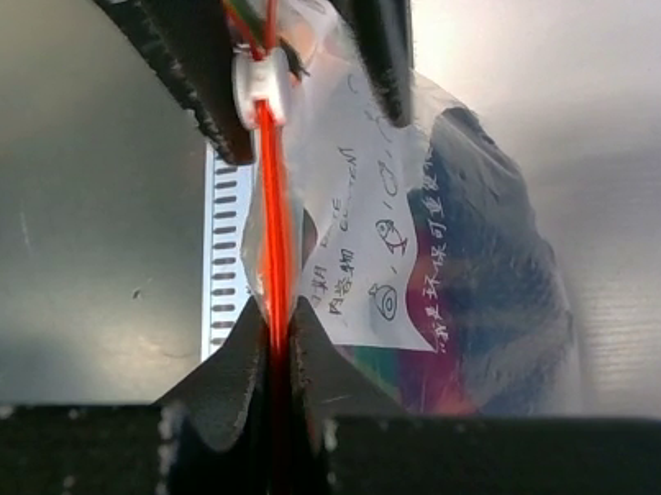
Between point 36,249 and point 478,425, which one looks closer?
point 478,425

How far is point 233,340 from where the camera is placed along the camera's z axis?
0.362ft

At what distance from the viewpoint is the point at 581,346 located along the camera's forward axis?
35.3 cm

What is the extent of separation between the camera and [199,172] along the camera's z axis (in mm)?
469

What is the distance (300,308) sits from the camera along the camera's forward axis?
0.130 metres

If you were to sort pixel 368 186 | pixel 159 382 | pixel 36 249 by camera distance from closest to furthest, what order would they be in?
pixel 368 186
pixel 159 382
pixel 36 249

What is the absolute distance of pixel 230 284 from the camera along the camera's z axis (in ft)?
1.454

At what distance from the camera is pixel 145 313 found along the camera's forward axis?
466mm

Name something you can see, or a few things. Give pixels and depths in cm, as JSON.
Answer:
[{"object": "thin orange-red zipper strip", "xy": [269, 213], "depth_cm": 12.3}]

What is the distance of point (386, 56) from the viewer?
119 millimetres

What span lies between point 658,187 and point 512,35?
12.5cm

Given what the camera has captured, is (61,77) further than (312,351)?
Yes

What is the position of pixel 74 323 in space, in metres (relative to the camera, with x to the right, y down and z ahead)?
(-0.200, 0.060, 0.490)

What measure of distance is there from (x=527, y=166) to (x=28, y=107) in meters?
0.428

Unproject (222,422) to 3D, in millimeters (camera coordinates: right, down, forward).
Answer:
(-13, 21, 75)

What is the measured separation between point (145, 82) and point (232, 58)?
16.23 inches

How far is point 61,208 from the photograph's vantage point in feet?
1.694

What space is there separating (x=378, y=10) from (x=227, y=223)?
0.351 m
